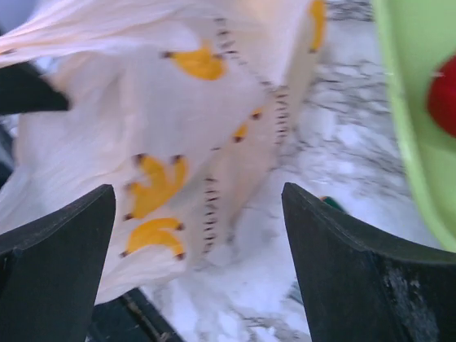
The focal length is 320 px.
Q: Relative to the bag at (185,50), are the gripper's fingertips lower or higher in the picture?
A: lower
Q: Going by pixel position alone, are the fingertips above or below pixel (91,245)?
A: above
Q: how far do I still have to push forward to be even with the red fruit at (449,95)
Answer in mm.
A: 90 millimeters
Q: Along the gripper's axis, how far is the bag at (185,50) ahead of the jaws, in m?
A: 0.094 meters
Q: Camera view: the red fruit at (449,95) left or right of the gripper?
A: right
